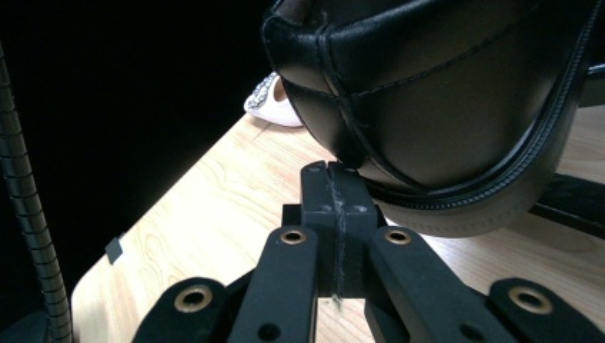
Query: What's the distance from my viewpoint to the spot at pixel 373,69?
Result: Depth: 7.9 centimeters.
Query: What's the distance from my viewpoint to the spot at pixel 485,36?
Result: Depth: 7.4 centimeters.
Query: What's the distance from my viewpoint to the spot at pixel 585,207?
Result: Depth: 17.7 centimeters.
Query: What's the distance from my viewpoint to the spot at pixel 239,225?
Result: Depth: 33.1 centimeters.
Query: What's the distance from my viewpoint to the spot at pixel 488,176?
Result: Depth: 10.2 centimeters.
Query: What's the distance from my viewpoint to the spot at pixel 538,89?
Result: Depth: 8.9 centimeters.
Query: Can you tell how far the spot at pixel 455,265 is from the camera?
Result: Somewhere near 20.3 centimeters.
